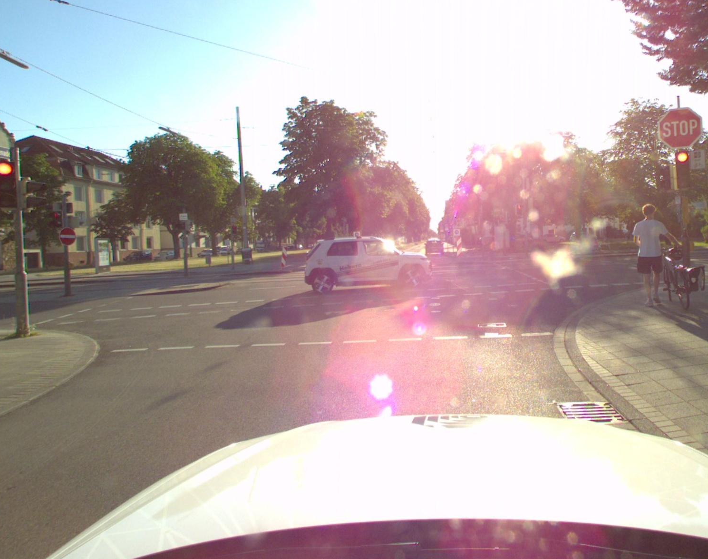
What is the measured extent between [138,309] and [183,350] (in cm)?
653

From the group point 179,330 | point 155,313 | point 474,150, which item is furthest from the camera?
point 474,150

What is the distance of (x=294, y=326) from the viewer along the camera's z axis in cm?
897

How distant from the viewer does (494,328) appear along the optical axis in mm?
7449

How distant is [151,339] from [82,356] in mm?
1220

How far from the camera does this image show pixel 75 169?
6819 cm

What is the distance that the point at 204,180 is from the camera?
6067 centimetres

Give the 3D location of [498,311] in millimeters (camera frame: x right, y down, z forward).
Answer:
(2948, 644, 9011)

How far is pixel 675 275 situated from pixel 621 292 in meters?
3.61

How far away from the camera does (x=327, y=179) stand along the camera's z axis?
130 feet

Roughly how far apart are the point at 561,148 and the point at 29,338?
31.1 m

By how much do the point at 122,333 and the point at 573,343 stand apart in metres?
7.98

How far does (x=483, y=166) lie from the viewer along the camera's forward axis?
4287 centimetres

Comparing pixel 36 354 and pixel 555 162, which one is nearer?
pixel 36 354

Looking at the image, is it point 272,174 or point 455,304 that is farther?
point 272,174

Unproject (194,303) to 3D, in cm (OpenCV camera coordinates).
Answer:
(-410, 59, 1357)

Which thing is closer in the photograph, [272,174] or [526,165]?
[526,165]

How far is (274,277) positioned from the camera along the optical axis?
67.9 ft

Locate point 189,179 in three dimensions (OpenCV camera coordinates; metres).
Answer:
(-19.33, -12.25, 60.84)

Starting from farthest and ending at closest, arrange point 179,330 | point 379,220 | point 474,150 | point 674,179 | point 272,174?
point 379,220 → point 474,150 → point 272,174 → point 674,179 → point 179,330

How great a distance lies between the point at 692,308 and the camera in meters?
7.02

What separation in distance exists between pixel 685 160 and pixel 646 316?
2820cm

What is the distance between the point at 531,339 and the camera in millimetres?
6587
